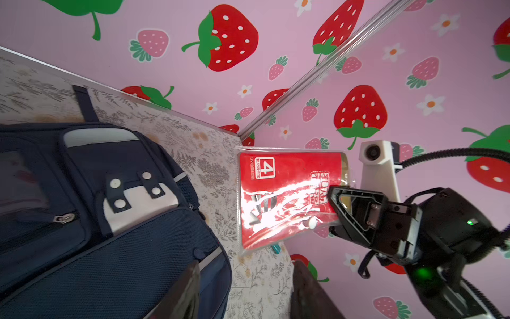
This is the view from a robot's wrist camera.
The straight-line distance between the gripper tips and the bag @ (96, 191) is 11in.
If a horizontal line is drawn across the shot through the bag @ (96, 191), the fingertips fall below it.
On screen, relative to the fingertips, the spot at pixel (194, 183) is higher.
